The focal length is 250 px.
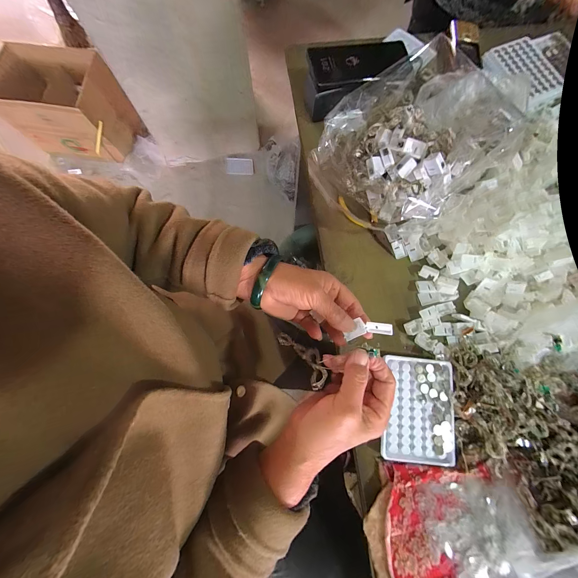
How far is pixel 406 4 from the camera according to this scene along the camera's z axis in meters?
0.74

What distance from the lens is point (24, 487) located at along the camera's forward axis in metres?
0.13

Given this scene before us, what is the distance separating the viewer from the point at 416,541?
0.30 meters

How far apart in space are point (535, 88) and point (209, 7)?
2.635 ft

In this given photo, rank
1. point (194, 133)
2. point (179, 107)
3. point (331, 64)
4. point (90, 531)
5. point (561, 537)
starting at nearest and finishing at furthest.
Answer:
point (90, 531) → point (561, 537) → point (331, 64) → point (179, 107) → point (194, 133)

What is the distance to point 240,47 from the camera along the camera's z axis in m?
0.79

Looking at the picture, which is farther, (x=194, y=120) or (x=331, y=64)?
(x=194, y=120)

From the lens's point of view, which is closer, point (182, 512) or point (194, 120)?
point (182, 512)

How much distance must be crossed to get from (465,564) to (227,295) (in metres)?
0.42

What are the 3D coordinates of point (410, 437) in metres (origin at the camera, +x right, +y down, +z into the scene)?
(0.160, 0.196, 0.333)

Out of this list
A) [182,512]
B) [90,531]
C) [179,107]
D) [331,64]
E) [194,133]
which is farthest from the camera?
[194,133]

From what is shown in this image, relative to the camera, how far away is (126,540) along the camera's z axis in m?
0.16

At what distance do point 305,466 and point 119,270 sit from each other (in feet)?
0.75

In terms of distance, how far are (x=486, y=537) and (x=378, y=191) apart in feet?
1.50

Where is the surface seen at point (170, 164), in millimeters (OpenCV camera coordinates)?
(-556, -582, 1179)

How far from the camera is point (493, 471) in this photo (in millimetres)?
315

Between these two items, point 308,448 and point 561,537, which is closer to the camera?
point 308,448

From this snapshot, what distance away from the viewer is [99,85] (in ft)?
3.28

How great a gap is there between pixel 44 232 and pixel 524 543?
0.55 meters

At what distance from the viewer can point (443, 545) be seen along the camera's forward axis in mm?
301

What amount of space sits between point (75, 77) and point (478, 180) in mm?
1441

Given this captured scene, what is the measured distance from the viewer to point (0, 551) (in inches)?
4.00

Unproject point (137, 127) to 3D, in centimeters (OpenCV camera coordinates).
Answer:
(-67.6, -72.2, 112.5)
